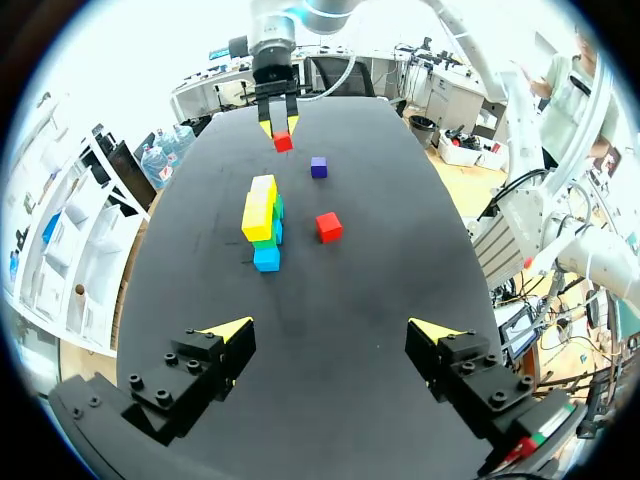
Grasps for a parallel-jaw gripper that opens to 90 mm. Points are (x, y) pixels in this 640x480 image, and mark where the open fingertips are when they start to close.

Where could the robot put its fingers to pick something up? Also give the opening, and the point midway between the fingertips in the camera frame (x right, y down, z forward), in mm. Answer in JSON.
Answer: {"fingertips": [[307, 171], [331, 170]], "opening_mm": 50, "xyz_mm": [-20, -149, 405]}

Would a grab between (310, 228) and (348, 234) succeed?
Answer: Yes

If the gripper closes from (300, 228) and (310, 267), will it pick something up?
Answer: No

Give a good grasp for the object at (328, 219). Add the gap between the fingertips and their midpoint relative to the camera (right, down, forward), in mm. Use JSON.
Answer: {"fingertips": [[312, 236], [343, 225]], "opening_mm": 52, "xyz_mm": [-2, -21, 327]}

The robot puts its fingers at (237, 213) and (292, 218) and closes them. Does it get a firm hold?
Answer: Yes

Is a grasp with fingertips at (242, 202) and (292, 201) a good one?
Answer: Yes

